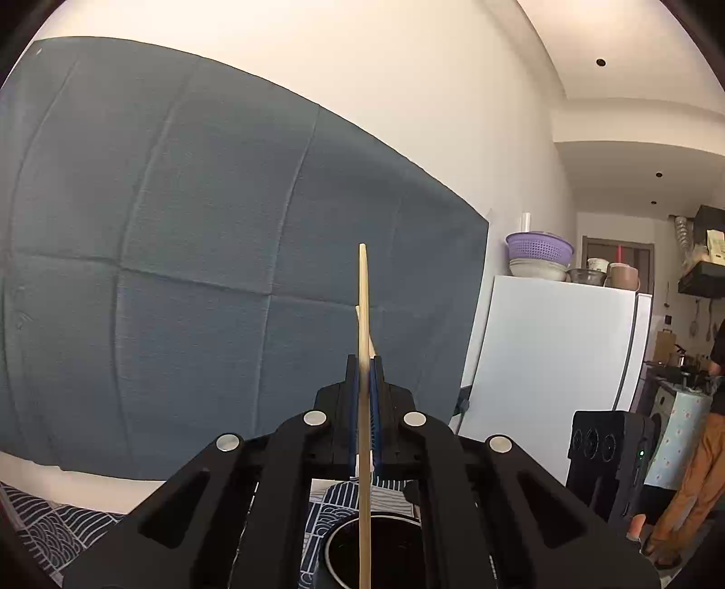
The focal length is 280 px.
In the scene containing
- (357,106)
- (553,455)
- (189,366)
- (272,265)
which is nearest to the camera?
(189,366)

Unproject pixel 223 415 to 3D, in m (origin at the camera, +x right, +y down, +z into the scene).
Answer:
(-0.191, 0.166, 0.327)

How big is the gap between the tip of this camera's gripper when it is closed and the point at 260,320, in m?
0.26

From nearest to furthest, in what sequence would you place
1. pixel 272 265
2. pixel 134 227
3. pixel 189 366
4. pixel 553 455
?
pixel 134 227 → pixel 189 366 → pixel 272 265 → pixel 553 455

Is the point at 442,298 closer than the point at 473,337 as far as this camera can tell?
Yes

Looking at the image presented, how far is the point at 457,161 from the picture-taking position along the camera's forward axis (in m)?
0.61

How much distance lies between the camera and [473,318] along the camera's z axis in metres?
0.74

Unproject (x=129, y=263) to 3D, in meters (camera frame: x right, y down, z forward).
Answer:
(-0.263, -0.036, 0.234)

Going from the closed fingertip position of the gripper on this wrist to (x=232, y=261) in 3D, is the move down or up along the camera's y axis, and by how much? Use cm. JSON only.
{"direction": "up", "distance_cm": 7.7}

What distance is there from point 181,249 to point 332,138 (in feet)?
0.90

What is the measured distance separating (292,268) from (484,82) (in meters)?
0.93

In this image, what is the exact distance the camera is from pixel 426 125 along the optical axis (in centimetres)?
52.2

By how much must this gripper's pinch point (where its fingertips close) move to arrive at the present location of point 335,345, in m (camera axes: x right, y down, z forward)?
(-0.040, 0.046, 0.308)

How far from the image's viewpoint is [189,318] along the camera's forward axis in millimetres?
290

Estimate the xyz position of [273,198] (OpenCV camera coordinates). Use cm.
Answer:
(-11.8, -12.8, 34.4)

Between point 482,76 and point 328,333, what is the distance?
3.232 ft

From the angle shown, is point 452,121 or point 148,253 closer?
point 148,253

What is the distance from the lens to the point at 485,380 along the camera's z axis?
76.3 cm

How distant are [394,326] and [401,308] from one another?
0.04 metres

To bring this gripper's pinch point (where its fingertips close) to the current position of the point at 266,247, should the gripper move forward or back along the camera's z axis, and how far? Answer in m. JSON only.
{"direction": "forward", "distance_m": 0.217}

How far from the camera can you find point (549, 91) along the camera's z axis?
4.404 ft

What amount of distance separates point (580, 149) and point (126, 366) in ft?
7.81

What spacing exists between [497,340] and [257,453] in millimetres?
822

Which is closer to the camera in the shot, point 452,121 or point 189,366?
point 189,366

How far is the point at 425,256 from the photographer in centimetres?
56.0

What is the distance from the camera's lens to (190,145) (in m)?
0.26

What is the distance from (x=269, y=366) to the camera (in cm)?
36.7
